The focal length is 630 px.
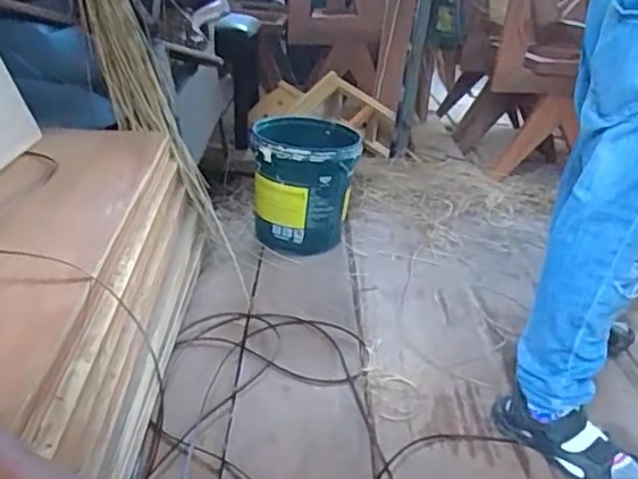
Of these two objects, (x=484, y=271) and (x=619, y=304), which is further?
(x=484, y=271)

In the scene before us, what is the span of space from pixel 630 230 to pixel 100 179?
1021mm

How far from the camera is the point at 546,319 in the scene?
109.2 centimetres

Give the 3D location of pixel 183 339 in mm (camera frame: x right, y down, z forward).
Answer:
(-306, 226, 1430)

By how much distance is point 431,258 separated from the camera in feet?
6.077

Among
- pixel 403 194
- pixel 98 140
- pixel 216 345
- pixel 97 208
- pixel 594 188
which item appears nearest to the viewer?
pixel 594 188

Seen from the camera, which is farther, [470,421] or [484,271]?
[484,271]

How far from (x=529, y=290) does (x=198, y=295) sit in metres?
0.885

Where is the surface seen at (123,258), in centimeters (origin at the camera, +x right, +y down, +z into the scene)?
(-35.5, 3.4, 115.1)

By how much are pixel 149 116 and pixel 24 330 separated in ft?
2.956

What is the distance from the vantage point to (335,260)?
5.854 feet

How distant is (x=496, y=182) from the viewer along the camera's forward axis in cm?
239.6

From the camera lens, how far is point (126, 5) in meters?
1.630

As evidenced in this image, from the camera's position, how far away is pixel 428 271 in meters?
1.796

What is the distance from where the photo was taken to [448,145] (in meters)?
2.895

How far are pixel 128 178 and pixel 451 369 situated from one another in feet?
2.631

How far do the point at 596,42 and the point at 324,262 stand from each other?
94.6 centimetres

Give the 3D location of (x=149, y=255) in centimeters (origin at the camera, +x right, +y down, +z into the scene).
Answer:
(-34.4, 3.3, 128.7)

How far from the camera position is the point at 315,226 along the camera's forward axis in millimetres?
1793

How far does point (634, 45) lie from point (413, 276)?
90.0 centimetres

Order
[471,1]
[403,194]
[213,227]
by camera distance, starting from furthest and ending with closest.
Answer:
[471,1], [403,194], [213,227]

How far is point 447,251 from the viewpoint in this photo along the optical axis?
1899mm

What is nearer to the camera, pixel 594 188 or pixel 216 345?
pixel 594 188
